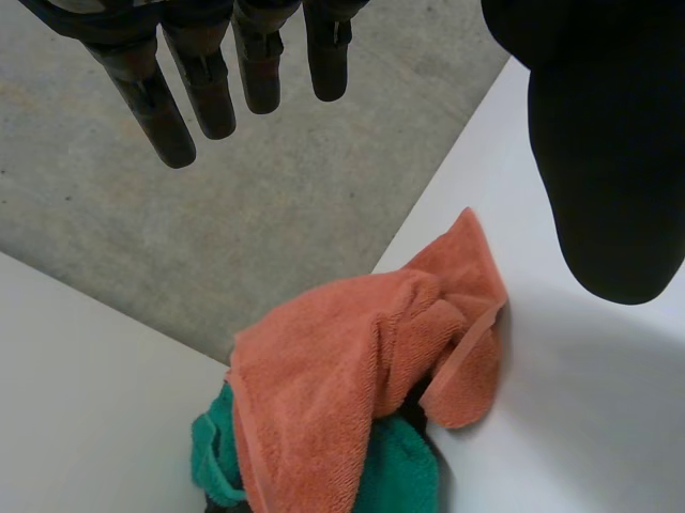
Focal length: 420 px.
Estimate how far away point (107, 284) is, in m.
0.67
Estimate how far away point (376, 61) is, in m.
0.65
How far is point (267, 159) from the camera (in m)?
0.66
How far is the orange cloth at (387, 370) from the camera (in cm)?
31.6
